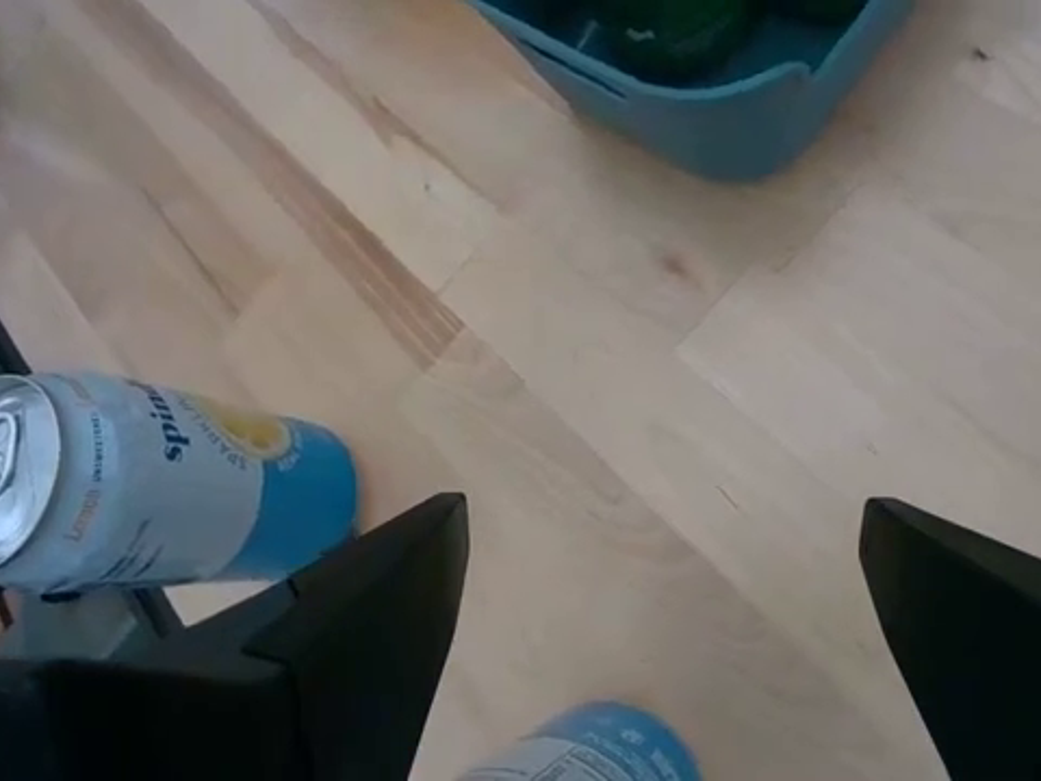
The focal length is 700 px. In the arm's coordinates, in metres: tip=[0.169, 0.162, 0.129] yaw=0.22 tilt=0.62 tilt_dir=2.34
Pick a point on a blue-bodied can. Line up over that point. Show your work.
Blue-bodied can: pixel (105, 480)
Where the gripper would land: (777, 509)
Gap right in the image ≈ -0.166 m
Gap up in the image ≈ 0.006 m
Image right, in the arm's axes = (cos(yaw), sin(yaw)) = (cos(0.22), sin(0.22)) = (0.976, 0.218)
Image up, in the arm's axes = (-sin(yaw), cos(yaw)) = (-0.218, 0.976)
Move = gap right × image right + gap up × image up = -0.166 × (0.976, 0.218) + 0.006 × (-0.218, 0.976) = (-0.163, -0.030) m
Goal = tip + move = (0.169, 0.162) + (-0.163, -0.030) = (0.006, 0.132) m
Distance to move = √((-0.163)² + (-0.030)²) = 0.166 m
Lined up to begin with (within 0.02 m)? 0.166 ≥ 0.02, so no
